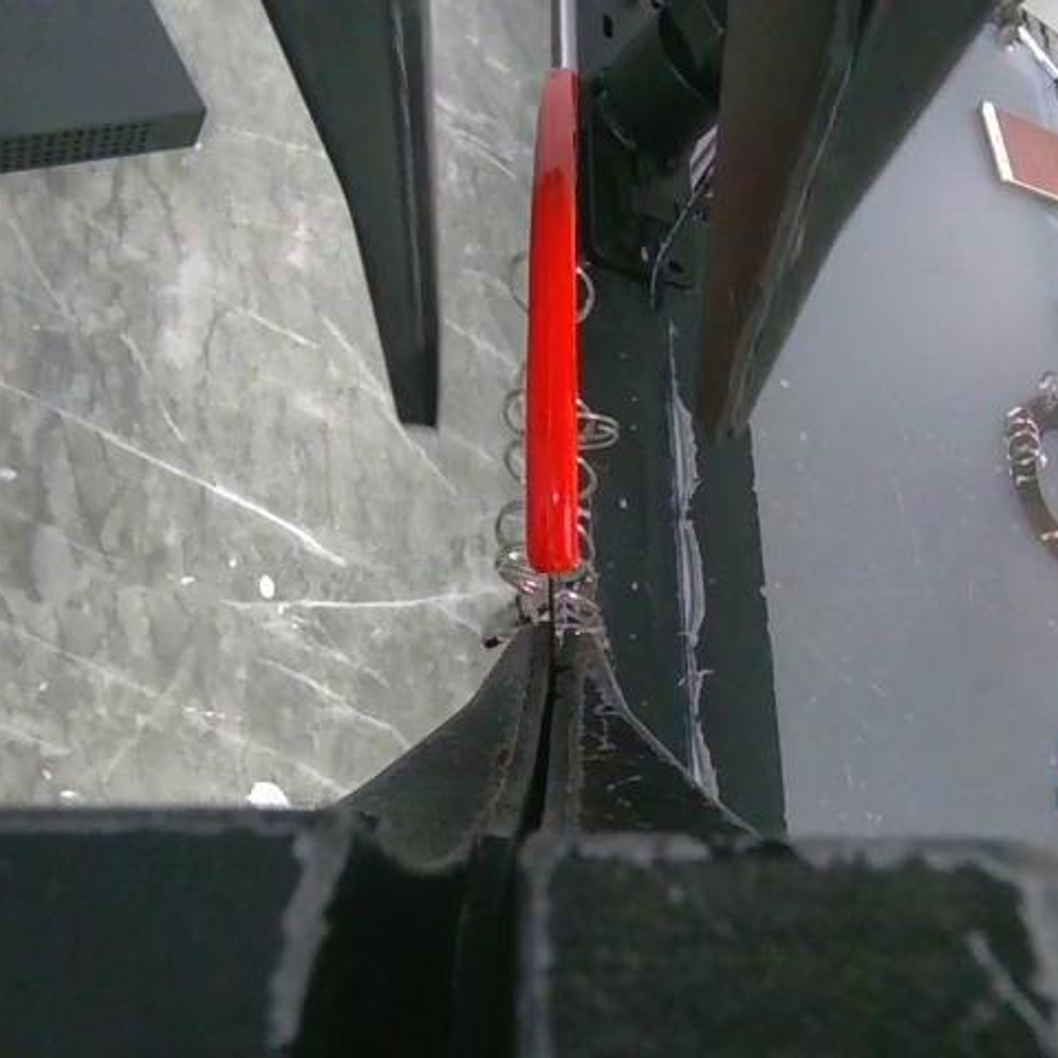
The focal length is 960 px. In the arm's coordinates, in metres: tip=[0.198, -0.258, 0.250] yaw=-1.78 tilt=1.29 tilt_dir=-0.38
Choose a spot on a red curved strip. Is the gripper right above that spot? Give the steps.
Red curved strip: at (547, 446)
Spot straight below the gripper: (241, 778)
Offset right in the image ≈ -0.021 m, ignoring height (the point only appears right of the landing spot because of the viewpoint)
Offset up in the image ≈ 0.016 m
Image right, in the arm's axes = (cos(yaw), sin(yaw)) = (cos(-1.78), sin(-1.78)) = (-0.208, -0.978)
Image up, in the arm's axes = (-sin(yaw), cos(yaw)) = (0.978, -0.208)
Move = offset right × image right + offset up × image up = -0.021 × (-0.208, -0.978) + 0.016 × (0.978, -0.208) = (0.020, 0.017) m
Goal = tip + move = (0.198, -0.258) + (0.020, 0.017) = (0.218, -0.241) m
Distance to move = √(0.020² + 0.017²) = 0.026 m
Lined up (within 0.02 m)? 0.026 ≥ 0.02, so no
